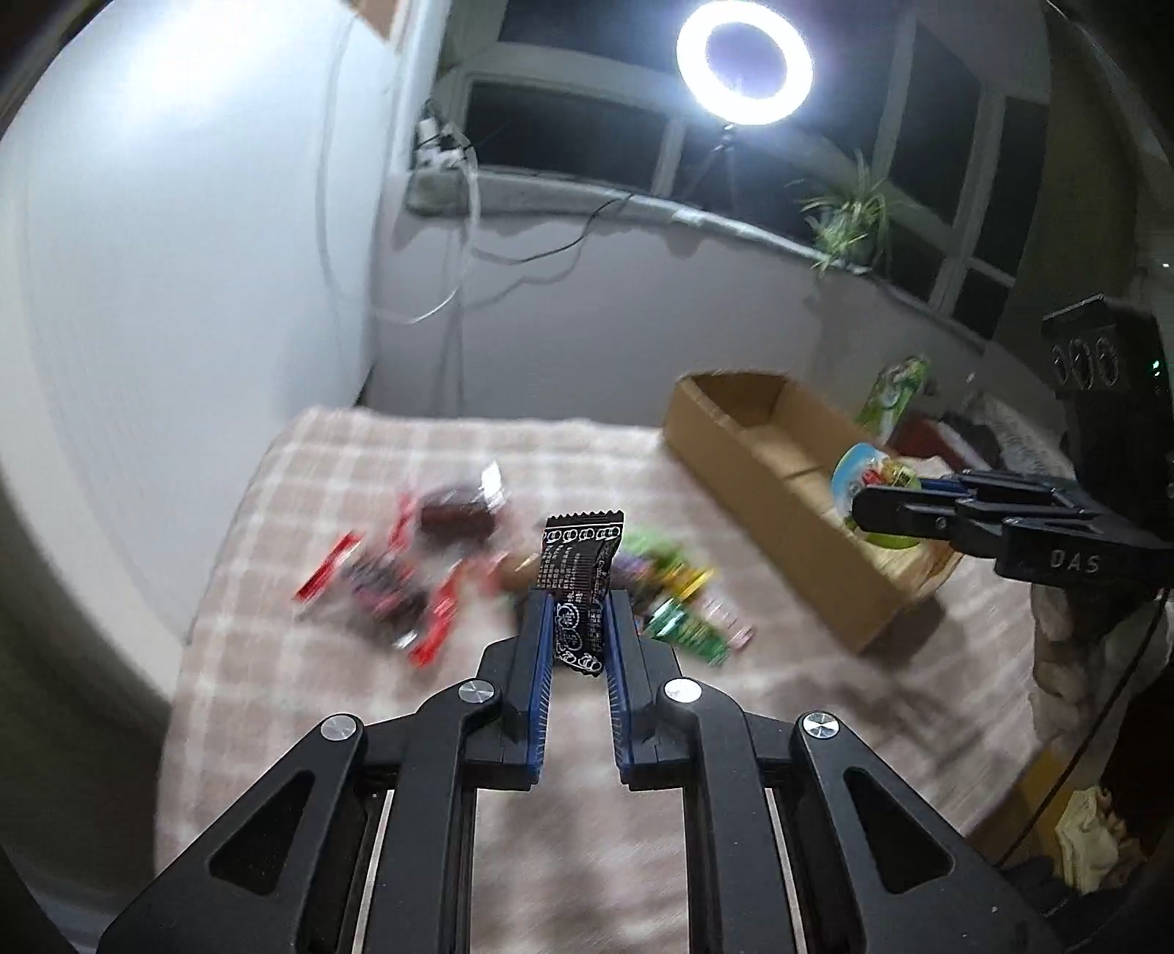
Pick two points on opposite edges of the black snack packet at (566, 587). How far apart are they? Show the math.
Real span ≈ 2.1 cm
Opposite edges: (536, 583), (607, 594)
Span in the image = √((607 − 536)² + (594 − 583)²) = 72 px
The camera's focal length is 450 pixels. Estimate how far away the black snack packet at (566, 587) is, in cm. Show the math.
Distance = focal length × real span / span in the image = 450 × 2.1 / 72 = 13.1 cm
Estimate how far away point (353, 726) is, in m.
0.07
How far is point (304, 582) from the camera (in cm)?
21.8
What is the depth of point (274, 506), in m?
0.25
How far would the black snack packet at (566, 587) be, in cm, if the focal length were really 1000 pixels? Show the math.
Distance = focal length × real span / span in the image = 1000 × 2.1 / 72 = 29.2 cm
